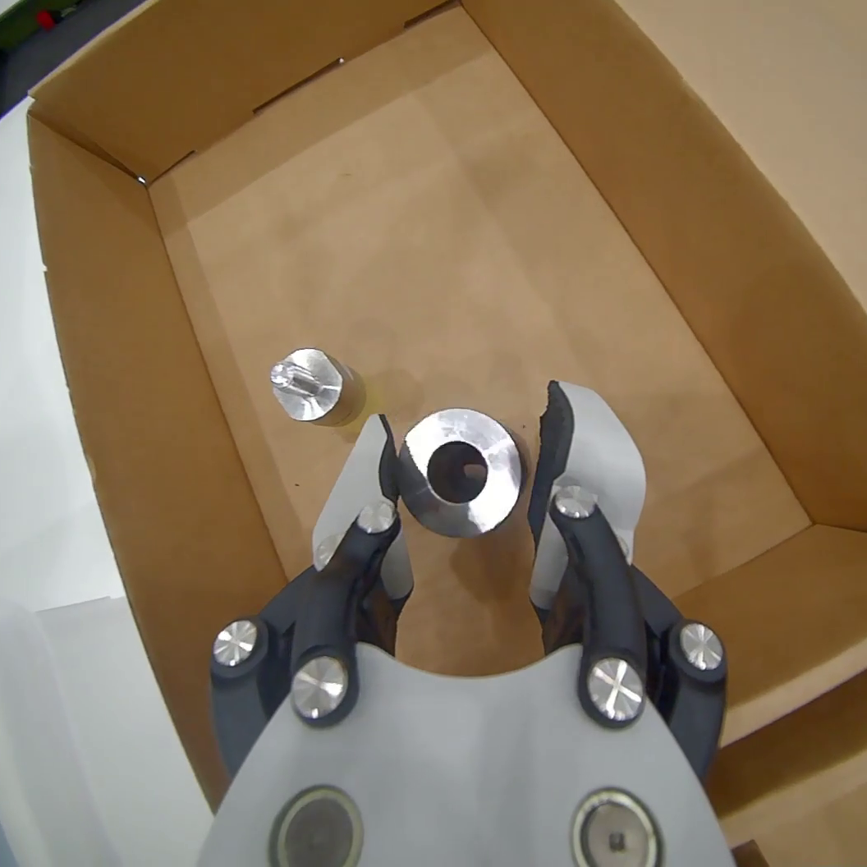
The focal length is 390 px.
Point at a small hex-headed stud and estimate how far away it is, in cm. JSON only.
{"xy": [307, 384], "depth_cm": 12.9}
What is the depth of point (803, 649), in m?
0.09
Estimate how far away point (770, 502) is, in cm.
14.6
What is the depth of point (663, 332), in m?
0.16
